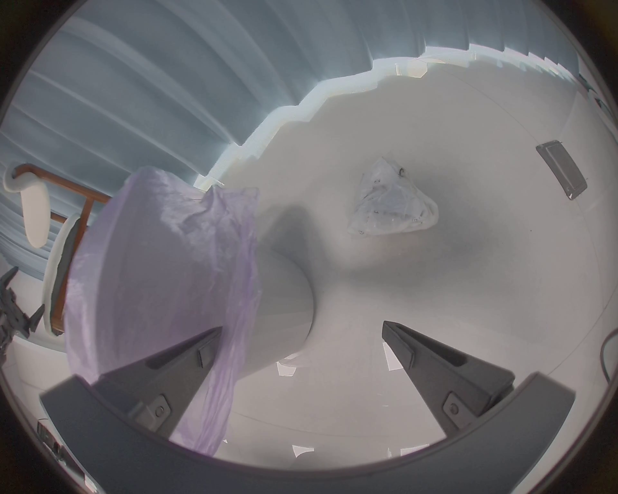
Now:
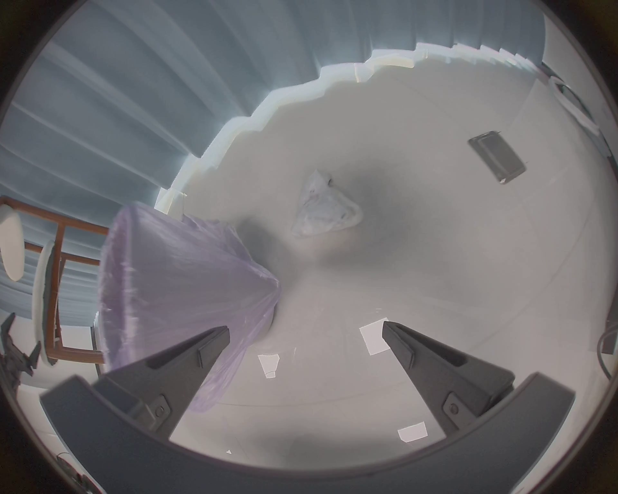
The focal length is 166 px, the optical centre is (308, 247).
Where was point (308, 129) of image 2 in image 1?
[365, 118]
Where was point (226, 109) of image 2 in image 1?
[273, 96]
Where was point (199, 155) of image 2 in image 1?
[240, 143]
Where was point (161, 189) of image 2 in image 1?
[199, 176]
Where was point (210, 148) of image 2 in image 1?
[253, 136]
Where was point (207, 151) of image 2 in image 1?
[249, 139]
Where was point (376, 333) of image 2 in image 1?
hidden
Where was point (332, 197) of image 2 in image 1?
[405, 189]
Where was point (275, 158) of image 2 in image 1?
[326, 147]
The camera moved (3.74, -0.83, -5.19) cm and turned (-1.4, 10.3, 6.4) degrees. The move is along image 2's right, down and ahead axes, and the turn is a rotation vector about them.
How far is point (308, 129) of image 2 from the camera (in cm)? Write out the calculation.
Match in image 1: (365, 118)
Lens distortion: too large to triangulate
Depth ≈ 36.7 cm
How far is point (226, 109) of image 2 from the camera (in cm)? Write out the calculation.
Match in image 1: (273, 96)
Lens distortion: too large to triangulate
Depth ≈ 41.4 cm
